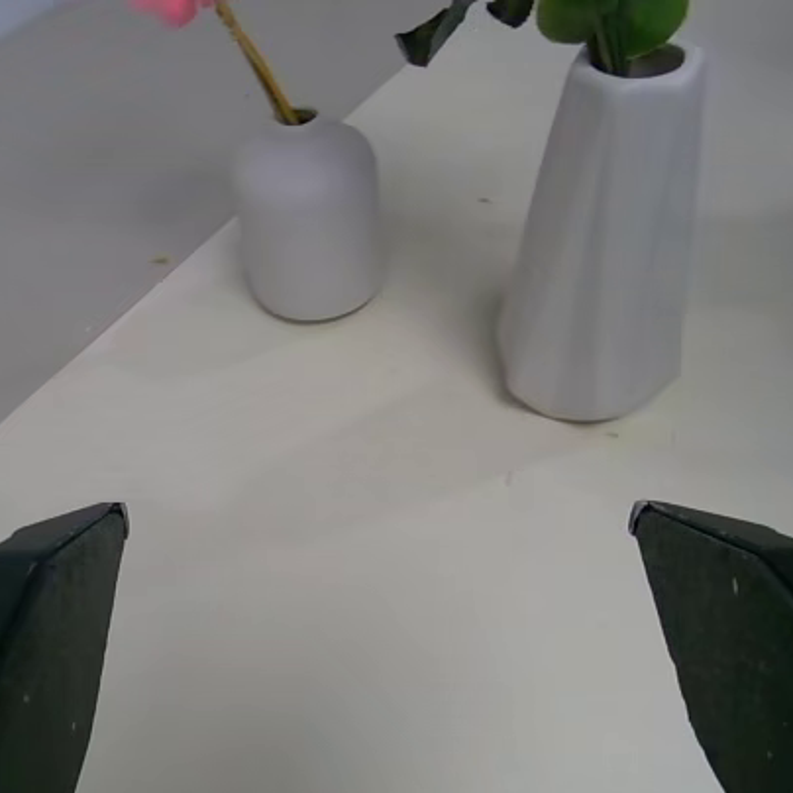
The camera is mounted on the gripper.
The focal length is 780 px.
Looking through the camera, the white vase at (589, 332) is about 29.9 centimetres away.
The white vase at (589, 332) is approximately 5.9 centimetres in width.
